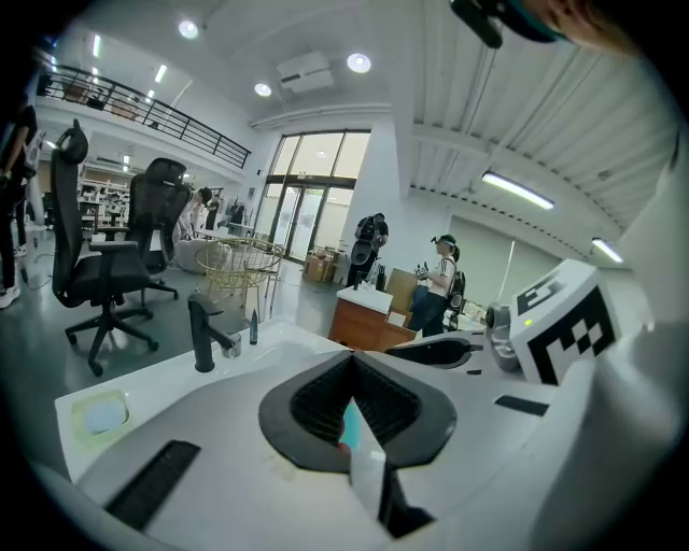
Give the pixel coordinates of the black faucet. (205, 334)
